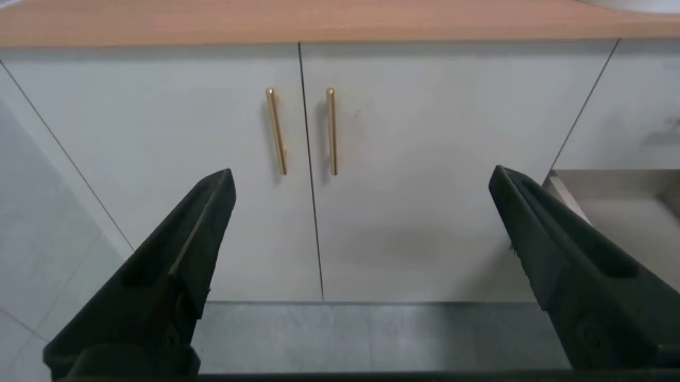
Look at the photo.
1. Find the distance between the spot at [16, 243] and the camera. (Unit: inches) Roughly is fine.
20 in.
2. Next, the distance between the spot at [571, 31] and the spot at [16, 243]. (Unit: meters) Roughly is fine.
0.80 m.
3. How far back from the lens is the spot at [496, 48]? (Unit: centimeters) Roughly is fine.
44 cm.
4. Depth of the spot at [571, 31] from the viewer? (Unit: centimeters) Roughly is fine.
41 cm.
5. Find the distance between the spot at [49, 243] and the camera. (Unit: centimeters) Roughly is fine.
56 cm.
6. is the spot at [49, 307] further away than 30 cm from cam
Yes.
